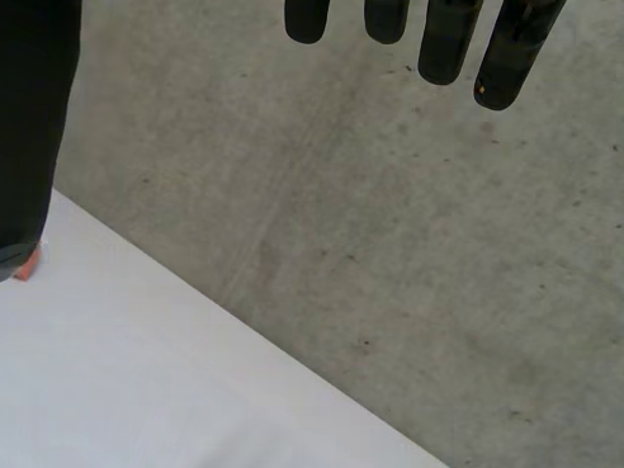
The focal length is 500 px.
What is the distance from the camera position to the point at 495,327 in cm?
64.5

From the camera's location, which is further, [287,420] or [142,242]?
[142,242]

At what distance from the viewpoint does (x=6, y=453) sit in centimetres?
32.9

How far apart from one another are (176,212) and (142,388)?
358mm

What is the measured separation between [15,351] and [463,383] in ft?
1.701

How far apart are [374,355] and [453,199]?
0.769 feet

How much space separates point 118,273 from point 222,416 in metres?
0.276

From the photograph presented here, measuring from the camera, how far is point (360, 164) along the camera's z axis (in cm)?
68.7

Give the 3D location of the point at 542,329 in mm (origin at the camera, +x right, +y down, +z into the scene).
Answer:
(283, 117, 630)

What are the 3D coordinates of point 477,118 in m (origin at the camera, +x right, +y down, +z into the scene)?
(0.210, -0.147, 0.642)

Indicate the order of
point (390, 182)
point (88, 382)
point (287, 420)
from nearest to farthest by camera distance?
point (88, 382) → point (287, 420) → point (390, 182)

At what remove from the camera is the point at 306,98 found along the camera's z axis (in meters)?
0.706

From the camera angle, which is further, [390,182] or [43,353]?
[390,182]

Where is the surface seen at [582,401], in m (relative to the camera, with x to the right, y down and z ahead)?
(0.326, 0.201, 0.620)

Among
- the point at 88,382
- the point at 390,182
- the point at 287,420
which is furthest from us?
the point at 390,182

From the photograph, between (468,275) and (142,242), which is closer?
(468,275)

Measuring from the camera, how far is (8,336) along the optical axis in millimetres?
432

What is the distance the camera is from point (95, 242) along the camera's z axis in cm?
72.0

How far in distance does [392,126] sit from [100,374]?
463 mm

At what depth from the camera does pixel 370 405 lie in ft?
2.280

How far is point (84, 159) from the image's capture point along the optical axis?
2.695 ft

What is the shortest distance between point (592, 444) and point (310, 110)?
55.2 centimetres

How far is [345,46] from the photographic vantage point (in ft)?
2.254
